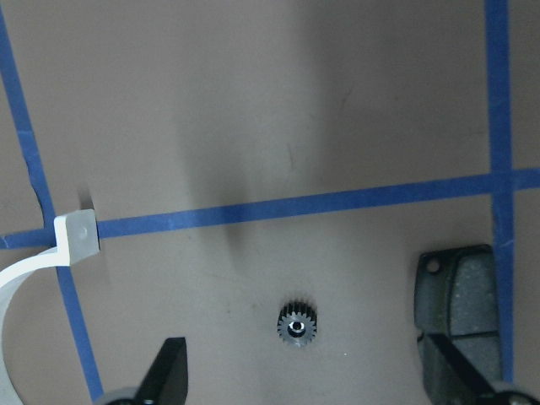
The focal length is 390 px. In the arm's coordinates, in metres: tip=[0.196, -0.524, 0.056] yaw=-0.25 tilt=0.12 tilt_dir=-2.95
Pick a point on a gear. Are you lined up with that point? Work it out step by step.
Gear: at (297, 322)
Where the gripper would land: (306, 291)
Offset right in the picture ~ -0.005 m
Offset up in the picture ~ -0.017 m
Picture right, in the arm's axes = (cos(yaw), sin(yaw)) = (cos(-0.25), sin(-0.25)) = (0.969, -0.247)
Picture up, in the arm's axes = (-sin(yaw), cos(yaw)) = (0.247, 0.969)
Move = offset right * picture right + offset up * picture up = -0.005 * (0.969, -0.247) + (-0.017) * (0.247, 0.969) = (-0.009, -0.015) m
New position = tip + move = (0.196, -0.524) + (-0.009, -0.015) = (0.187, -0.539) m
Distance to move = sqrt((-0.009)**2 + (-0.015)**2) = 0.017 m
Lined up (within 0.02 m)? 0.017 < 0.02, so yes
